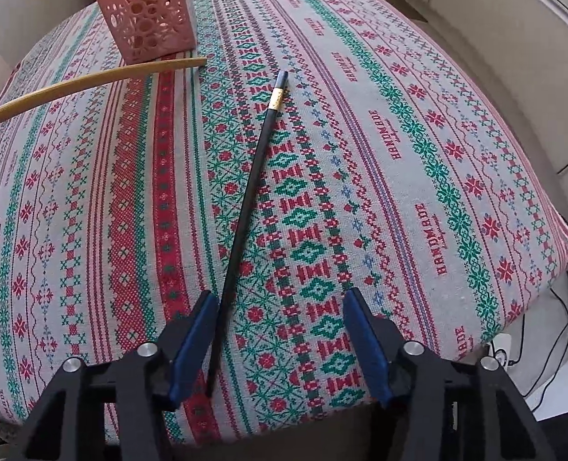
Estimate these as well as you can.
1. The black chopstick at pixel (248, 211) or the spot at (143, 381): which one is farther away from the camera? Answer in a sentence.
Looking at the black chopstick at pixel (248, 211) and the spot at (143, 381), the one further back is the black chopstick at pixel (248, 211).
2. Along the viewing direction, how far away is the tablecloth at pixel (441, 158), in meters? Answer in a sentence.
From the viewpoint of this photo, the tablecloth at pixel (441, 158) is 0.155 meters away.
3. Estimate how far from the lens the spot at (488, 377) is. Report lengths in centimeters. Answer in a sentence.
The spot at (488, 377) lies at roughly 5.8 centimeters from the camera.
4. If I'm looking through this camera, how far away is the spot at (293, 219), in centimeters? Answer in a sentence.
The spot at (293, 219) appears at a camera distance of 13.9 centimeters.
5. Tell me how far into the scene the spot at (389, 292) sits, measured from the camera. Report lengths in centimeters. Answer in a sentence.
In this image, the depth of the spot at (389, 292) is roughly 12.7 centimeters.
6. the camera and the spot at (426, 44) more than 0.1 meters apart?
yes
